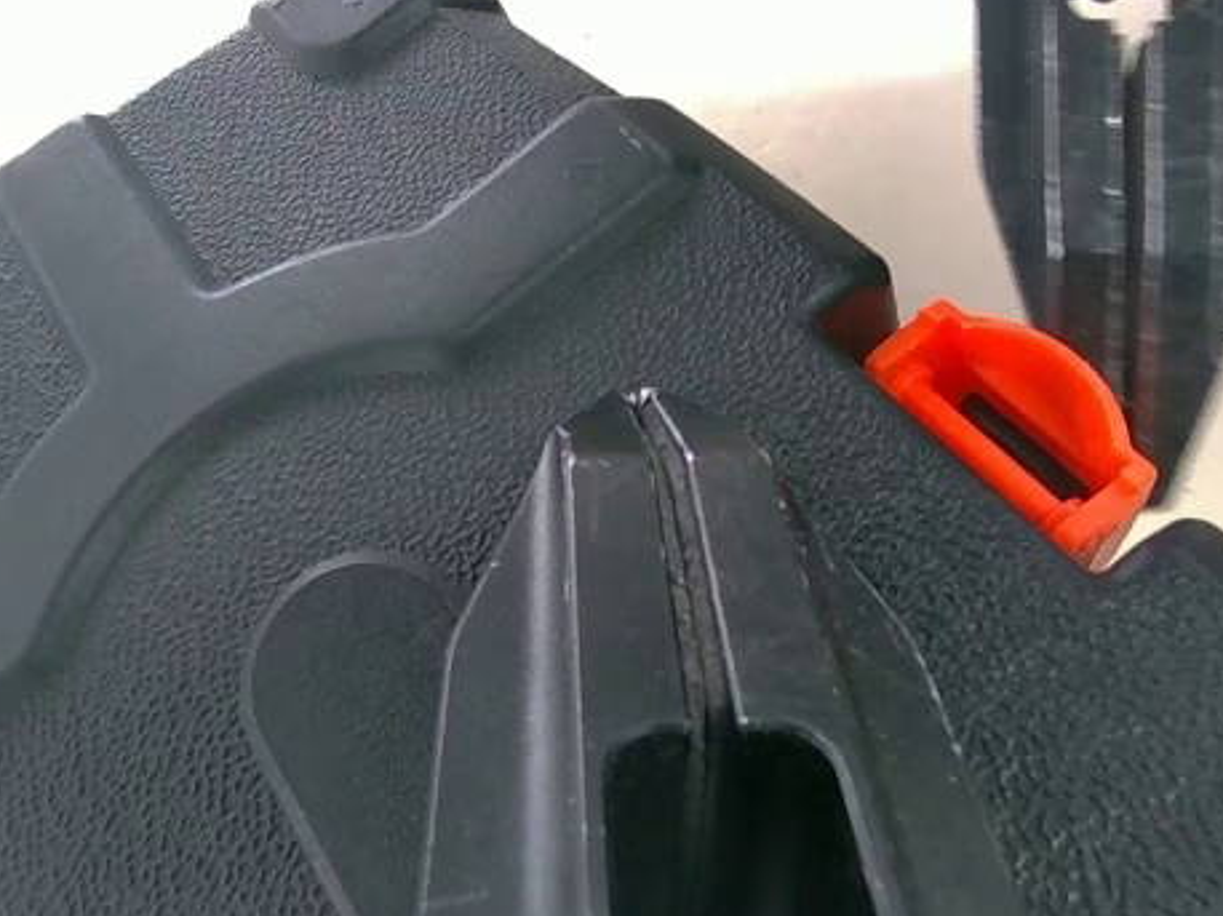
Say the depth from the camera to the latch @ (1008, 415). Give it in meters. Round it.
0.11 m
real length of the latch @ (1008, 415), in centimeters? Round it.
3 cm
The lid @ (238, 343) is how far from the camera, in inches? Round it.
5 in
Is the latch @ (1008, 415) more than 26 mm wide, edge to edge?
no
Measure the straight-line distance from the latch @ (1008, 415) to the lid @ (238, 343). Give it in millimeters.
91 mm
